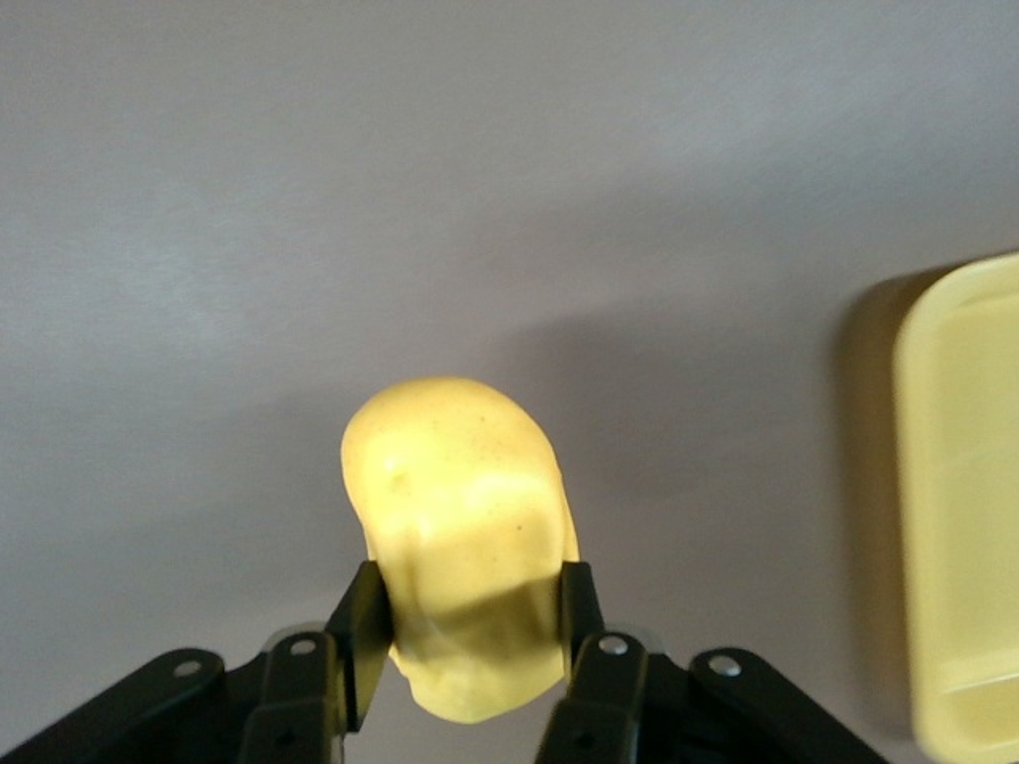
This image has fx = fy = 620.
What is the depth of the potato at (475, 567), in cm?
16.0
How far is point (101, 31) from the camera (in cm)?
24.2
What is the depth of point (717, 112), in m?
0.261
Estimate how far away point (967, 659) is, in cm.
32.9
